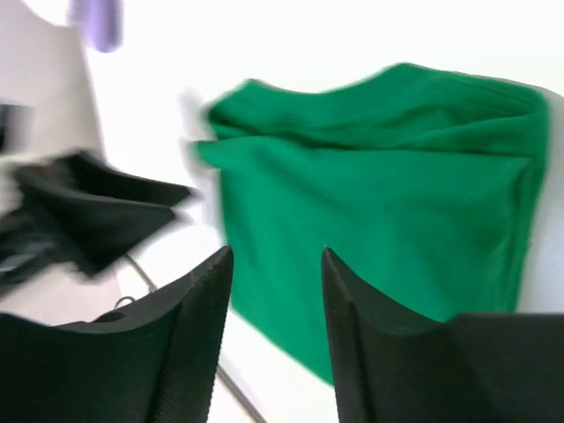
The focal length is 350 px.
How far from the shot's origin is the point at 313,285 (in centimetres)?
26.1

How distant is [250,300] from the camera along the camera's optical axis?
12.67 inches

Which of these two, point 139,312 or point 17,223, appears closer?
point 139,312

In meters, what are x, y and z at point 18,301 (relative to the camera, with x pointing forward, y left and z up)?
(0.681, 0.540, -0.185)

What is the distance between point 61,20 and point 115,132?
0.163 metres

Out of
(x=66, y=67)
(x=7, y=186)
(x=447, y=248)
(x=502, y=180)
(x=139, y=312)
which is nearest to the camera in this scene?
(x=139, y=312)

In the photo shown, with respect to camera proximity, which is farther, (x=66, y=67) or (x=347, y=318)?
(x=66, y=67)

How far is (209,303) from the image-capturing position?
10.6 cm

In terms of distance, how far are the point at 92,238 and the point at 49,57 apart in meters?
0.463

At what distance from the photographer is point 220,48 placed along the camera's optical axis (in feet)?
0.906

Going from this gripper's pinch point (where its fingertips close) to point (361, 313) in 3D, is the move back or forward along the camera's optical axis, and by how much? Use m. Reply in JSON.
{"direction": "back", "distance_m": 0.070}

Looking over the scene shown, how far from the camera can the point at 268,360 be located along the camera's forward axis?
379 mm

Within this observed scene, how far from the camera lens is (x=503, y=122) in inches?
5.61

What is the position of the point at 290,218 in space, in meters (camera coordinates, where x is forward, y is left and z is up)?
(0.257, 0.000, -0.007)

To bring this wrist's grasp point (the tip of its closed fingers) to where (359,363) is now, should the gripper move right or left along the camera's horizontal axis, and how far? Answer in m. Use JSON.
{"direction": "right", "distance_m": 0.020}

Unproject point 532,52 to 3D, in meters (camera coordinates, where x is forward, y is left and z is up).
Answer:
(0.133, -0.094, 0.061)

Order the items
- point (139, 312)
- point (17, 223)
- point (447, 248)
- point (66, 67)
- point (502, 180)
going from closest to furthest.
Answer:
point (139, 312) < point (502, 180) < point (447, 248) < point (17, 223) < point (66, 67)

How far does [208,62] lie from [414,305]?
0.249 m

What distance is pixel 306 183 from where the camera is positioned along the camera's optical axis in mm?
236

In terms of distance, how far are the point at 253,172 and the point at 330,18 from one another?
0.385ft

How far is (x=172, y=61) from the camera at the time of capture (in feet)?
1.112

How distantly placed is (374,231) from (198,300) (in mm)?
139

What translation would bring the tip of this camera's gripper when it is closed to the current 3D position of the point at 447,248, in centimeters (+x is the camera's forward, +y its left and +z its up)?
(3.0, -8.8, -0.2)

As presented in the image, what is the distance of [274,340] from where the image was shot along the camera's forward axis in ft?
1.015

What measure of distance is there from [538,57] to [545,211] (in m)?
0.062

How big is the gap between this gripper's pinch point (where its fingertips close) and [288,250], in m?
0.121
